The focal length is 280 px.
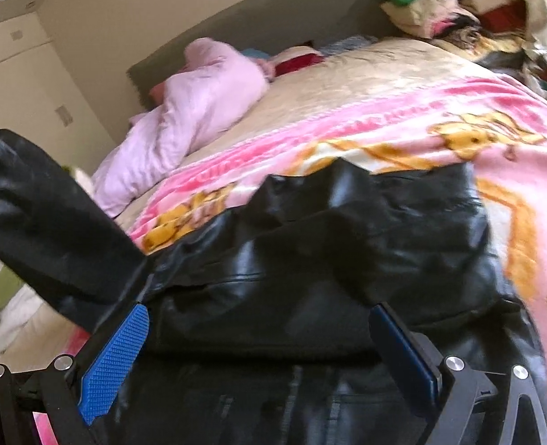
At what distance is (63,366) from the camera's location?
0.190 feet

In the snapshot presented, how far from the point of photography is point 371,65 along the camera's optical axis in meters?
0.95

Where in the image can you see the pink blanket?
(528, 186)

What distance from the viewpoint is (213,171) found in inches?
24.94

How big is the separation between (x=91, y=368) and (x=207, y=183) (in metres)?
0.58

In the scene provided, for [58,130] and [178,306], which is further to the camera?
[58,130]

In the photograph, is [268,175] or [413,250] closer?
[413,250]

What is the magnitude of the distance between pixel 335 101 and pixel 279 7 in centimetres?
130.1

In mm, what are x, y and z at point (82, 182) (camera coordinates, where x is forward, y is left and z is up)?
(714, 608, 133)

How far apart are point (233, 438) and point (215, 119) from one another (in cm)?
94.2

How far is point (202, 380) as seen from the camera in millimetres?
234

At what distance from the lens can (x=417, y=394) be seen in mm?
65

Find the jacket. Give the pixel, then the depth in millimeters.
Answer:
[350,257], 257 millimeters

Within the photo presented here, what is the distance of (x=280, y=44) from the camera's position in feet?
5.21

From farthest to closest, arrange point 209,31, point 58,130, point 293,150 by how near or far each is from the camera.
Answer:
point 58,130 → point 209,31 → point 293,150

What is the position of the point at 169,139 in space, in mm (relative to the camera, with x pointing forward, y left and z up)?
(833, 343, 277)

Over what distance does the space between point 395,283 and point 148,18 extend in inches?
99.07

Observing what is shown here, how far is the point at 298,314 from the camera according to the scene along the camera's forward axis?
0.830 ft

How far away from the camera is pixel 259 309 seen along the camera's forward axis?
10.56 inches
